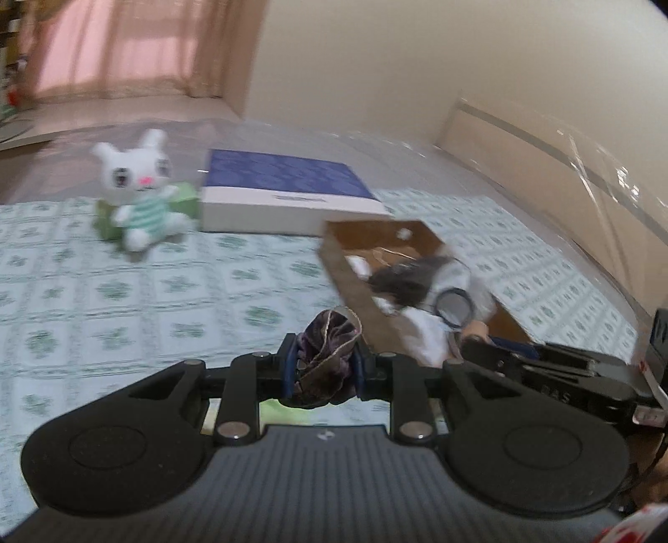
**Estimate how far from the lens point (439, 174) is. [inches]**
47.7 inches

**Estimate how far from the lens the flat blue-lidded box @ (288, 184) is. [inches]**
24.0 inches

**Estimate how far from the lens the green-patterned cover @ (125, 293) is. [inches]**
14.3 inches

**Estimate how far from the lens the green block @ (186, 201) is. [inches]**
19.8 inches

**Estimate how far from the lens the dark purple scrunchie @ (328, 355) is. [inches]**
4.8 inches

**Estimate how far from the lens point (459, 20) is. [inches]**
48.4 inches

